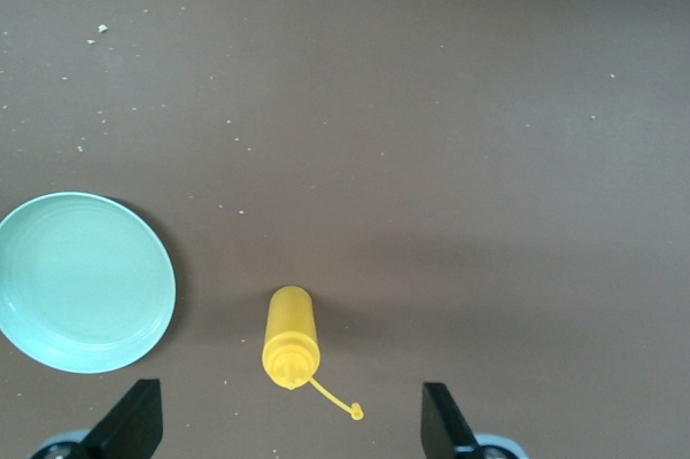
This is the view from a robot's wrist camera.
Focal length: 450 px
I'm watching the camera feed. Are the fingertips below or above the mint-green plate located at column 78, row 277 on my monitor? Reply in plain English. The fingertips appear below the mint-green plate located at column 78, row 277 in the picture.
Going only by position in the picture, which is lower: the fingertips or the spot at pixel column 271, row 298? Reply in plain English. The fingertips are lower in the picture.
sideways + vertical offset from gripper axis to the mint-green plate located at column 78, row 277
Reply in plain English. Go 0.256 meters to the left and 0.028 meters down.
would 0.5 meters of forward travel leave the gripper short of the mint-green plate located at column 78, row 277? no
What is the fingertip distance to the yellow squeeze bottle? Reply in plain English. The gap is 0.200 meters.
